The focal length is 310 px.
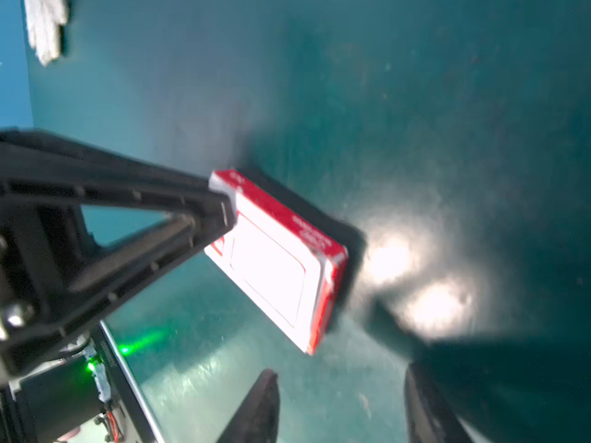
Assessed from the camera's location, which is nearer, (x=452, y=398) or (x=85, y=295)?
(x=452, y=398)

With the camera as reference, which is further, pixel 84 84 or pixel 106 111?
pixel 84 84

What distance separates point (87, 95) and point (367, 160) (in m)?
0.273

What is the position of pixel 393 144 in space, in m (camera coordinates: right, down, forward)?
(0.029, -0.021, 0.087)

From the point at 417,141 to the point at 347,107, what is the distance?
0.026m

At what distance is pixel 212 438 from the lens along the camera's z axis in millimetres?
220

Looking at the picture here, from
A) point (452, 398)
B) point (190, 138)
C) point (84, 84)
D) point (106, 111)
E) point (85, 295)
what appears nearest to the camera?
point (452, 398)

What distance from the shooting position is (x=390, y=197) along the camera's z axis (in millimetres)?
91

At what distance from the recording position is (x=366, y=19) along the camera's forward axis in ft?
0.280

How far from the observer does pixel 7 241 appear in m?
0.097

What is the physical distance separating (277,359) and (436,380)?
0.078 m

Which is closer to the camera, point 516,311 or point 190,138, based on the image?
point 516,311

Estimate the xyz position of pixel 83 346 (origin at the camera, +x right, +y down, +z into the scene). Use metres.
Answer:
(-0.226, 0.126, 0.378)

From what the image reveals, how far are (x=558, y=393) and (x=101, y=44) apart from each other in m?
0.300

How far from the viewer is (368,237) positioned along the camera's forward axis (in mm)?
99

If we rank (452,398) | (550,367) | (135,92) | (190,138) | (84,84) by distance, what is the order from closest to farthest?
(550,367) → (452,398) → (190,138) → (135,92) → (84,84)

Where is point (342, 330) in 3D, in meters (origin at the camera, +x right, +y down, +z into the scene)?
(0.019, 0.038, 0.116)

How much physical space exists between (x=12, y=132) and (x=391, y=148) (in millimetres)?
124

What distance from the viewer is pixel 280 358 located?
147 mm

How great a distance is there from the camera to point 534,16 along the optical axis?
2.26 inches

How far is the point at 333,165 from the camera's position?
4.10 inches

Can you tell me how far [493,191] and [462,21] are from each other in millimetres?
39

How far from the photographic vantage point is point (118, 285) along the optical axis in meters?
0.124
